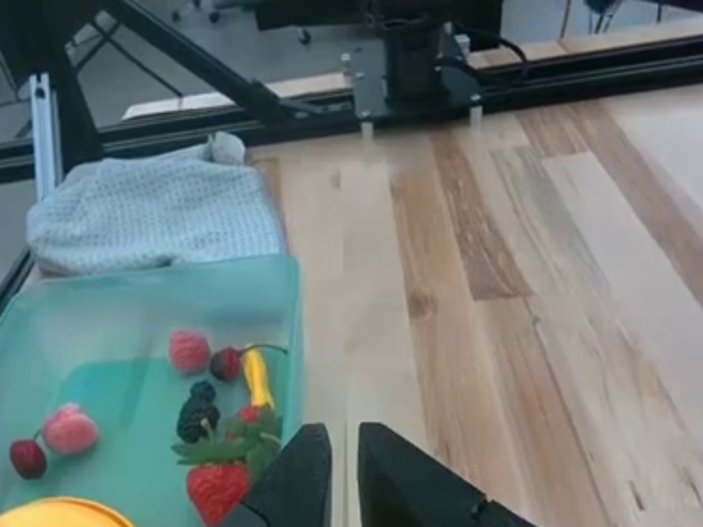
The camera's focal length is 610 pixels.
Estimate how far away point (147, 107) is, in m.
0.765
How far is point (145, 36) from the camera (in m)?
0.592
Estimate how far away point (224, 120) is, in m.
0.675
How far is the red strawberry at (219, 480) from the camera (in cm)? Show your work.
Actual span ~ 2.5 cm
Edge pixels: (195, 506), (237, 463)
Span in the image = sqrt((237 - 195)**2 + (506 - 463)**2) = 60 px
Distance from the camera = focal length * actual span / span in the image = 610 * 2.5 / 60 = 25.4 cm
